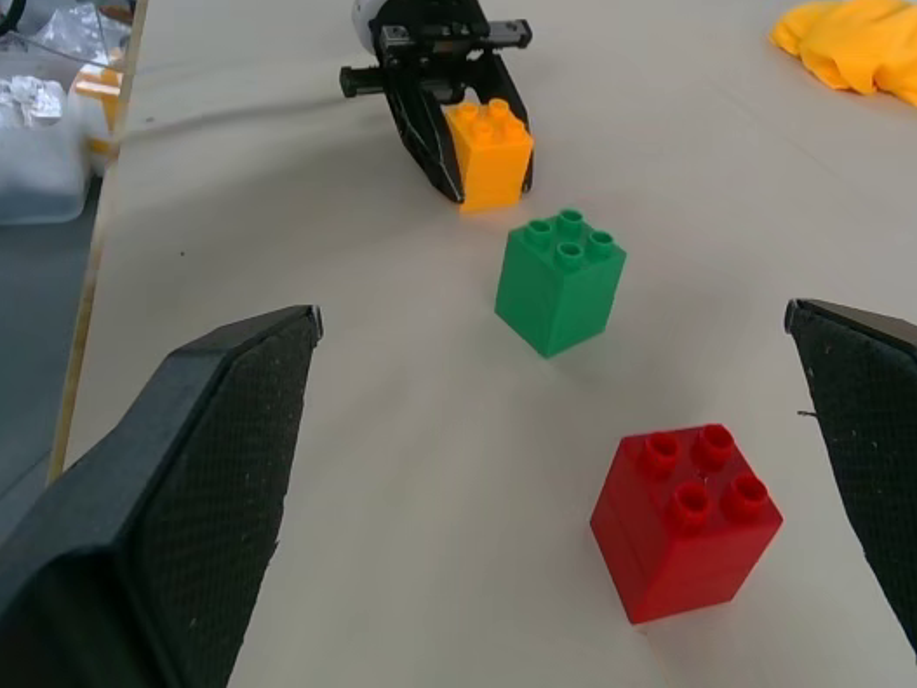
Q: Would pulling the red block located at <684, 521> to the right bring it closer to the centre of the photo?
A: no
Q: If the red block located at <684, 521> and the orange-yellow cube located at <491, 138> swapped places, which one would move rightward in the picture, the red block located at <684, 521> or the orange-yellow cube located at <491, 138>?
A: the orange-yellow cube
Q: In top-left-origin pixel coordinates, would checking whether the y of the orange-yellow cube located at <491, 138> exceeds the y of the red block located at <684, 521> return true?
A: no
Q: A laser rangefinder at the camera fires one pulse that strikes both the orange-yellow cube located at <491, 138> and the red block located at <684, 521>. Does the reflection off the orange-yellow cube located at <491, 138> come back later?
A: yes
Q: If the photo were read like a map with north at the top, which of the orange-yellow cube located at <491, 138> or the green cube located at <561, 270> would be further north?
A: the orange-yellow cube
